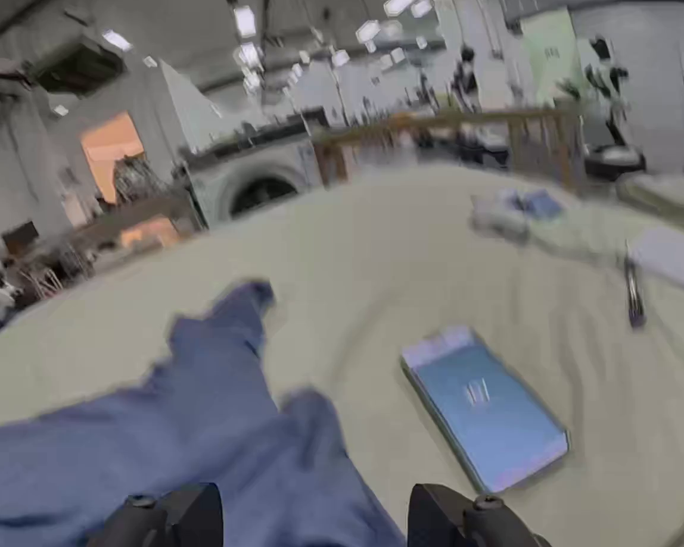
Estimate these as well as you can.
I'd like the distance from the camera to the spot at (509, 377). Its depth is about 9.6 inches.
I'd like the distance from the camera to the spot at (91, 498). Its depth is about 7.4 inches.
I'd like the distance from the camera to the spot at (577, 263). Its depth is about 14.7 inches.
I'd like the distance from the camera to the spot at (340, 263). Its depth is about 20.9 inches.
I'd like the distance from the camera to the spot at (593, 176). Its depth is about 121.8 inches.
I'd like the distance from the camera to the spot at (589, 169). Its depth is about 122.2 inches.
